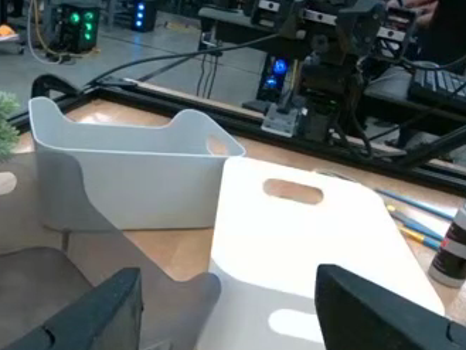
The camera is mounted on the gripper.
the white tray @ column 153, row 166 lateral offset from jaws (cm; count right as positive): -3.7
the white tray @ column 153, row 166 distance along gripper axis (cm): 29.1
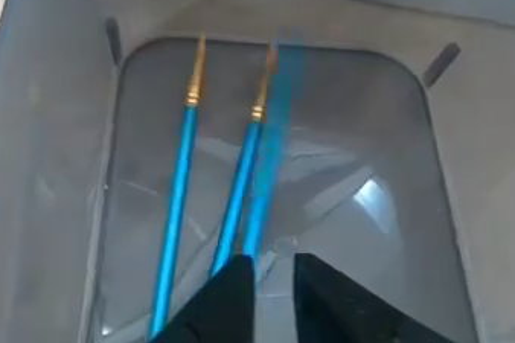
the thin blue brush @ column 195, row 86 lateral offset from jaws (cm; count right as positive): -2.0
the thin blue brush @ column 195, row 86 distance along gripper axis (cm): 8.9
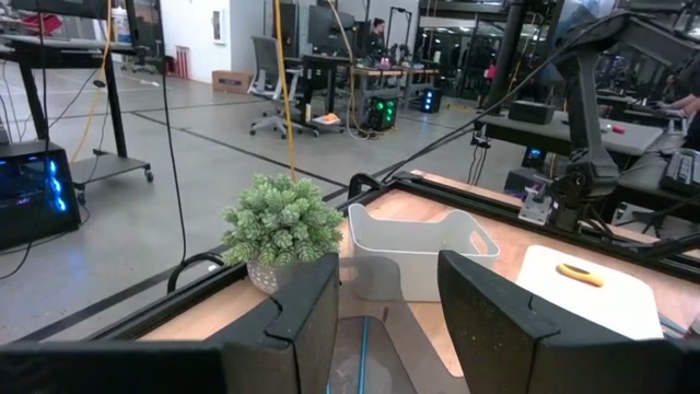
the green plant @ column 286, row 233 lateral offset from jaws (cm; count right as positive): -8.7
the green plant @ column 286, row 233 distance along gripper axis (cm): 26.8
